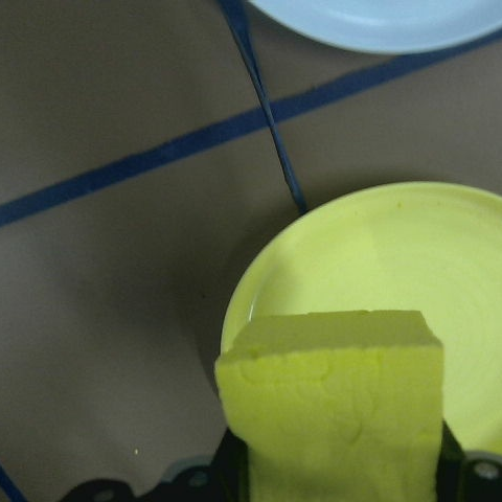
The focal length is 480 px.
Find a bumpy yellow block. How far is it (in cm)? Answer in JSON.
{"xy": [331, 396], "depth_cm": 12.6}
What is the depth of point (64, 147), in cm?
23.3
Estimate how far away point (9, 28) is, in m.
0.214
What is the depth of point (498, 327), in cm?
25.7
